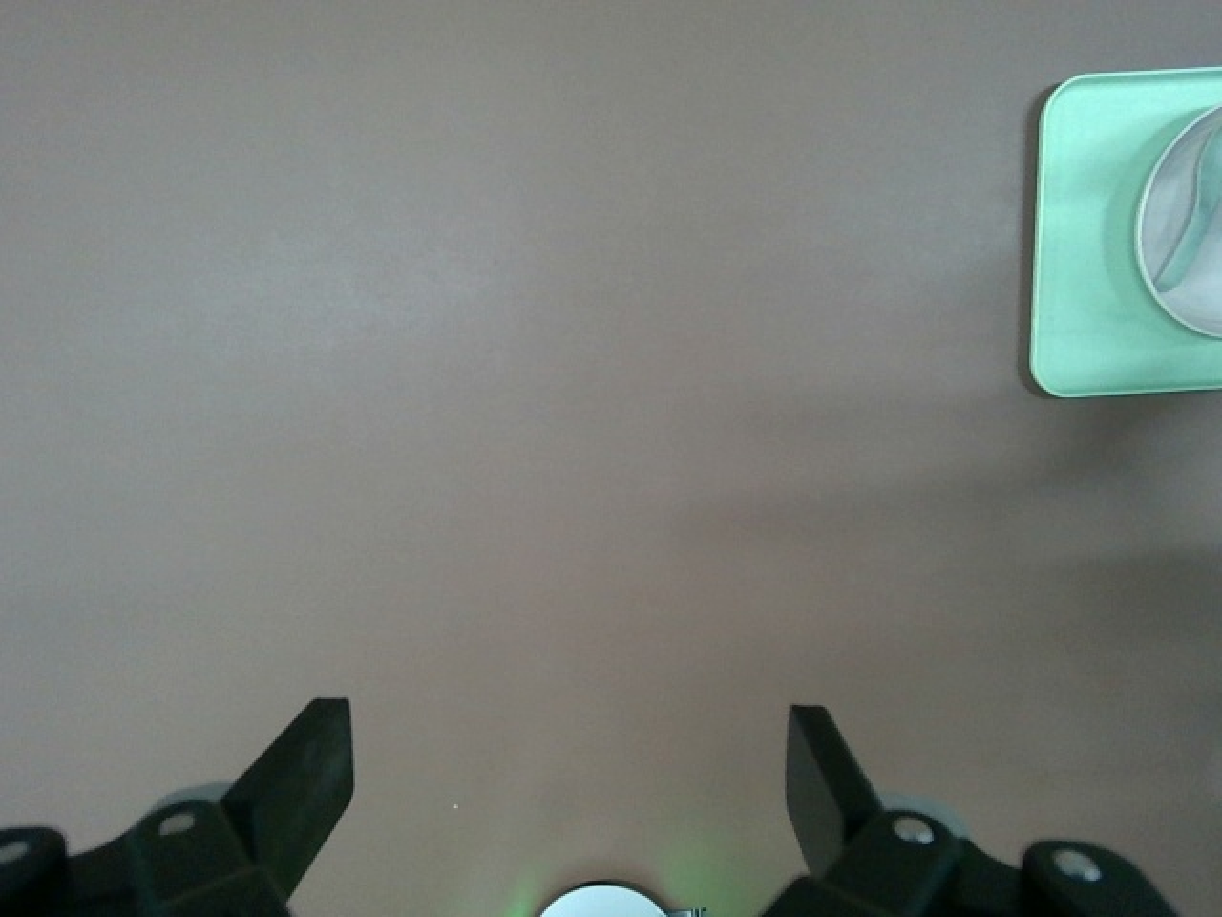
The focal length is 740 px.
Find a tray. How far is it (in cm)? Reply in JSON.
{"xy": [1104, 339], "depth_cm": 64.7}
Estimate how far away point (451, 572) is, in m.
0.68
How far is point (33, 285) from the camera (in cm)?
62.3
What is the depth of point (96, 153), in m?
0.61
